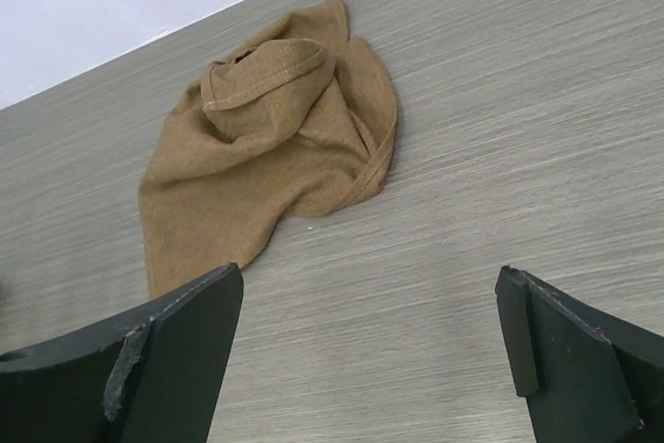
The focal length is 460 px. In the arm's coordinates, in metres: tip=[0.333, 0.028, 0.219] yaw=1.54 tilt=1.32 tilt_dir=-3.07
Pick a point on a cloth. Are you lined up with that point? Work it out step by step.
Cloth: pixel (283, 129)
Spot straight below the gripper: (484, 362)
Gap right in the image ~ -0.139 m
Gap up in the image ~ 0.188 m
Image right, in the arm's axes = (cos(yaw), sin(yaw)) = (cos(1.54), sin(1.54)) = (0.031, 1.000)
Image up, in the arm's axes = (-sin(yaw), cos(yaw)) = (-1.000, 0.031)
Move = gap right * image right + gap up * image up = -0.139 * (0.031, 1.000) + 0.188 * (-1.000, 0.031) = (-0.192, -0.133) m
New position = tip + move = (0.333, 0.028) + (-0.192, -0.133) = (0.141, -0.105) m
Length of the move = sqrt((-0.192)**2 + (-0.133)**2) = 0.234 m
Lined up (within 0.02 m)? 0.234 >= 0.02, so no
